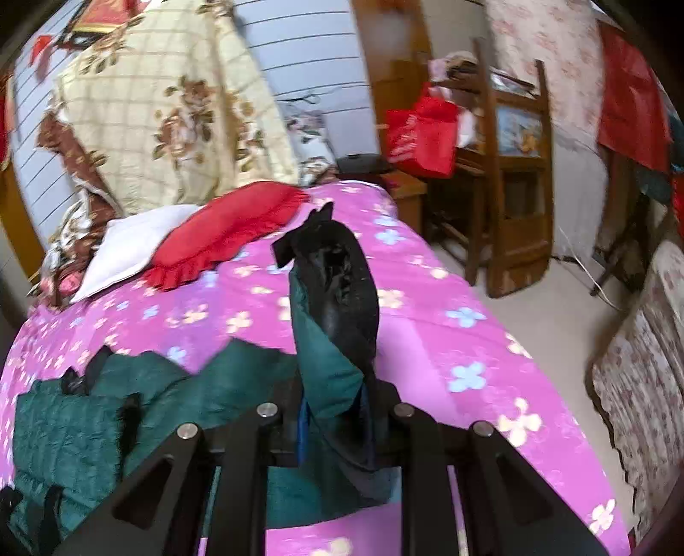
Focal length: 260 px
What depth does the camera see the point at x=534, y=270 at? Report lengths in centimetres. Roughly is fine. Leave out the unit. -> 82
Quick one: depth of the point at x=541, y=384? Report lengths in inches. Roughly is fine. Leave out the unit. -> 7
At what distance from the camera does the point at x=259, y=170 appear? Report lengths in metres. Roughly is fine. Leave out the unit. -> 0.70
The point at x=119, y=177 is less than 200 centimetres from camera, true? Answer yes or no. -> Yes.
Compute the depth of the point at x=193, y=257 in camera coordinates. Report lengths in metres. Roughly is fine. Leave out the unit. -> 0.47
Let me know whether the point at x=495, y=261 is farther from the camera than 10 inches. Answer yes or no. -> Yes.
